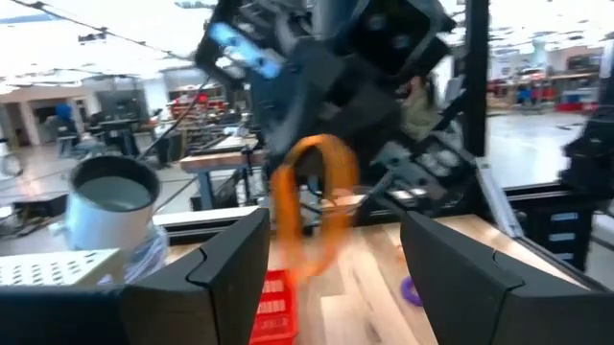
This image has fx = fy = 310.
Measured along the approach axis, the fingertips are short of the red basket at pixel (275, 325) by 18 centimeters.
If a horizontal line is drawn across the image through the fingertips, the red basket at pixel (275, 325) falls below it.
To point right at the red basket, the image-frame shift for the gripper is down.
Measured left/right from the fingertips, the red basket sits 5 centimeters to the left.
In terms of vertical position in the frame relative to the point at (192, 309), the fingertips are further up.
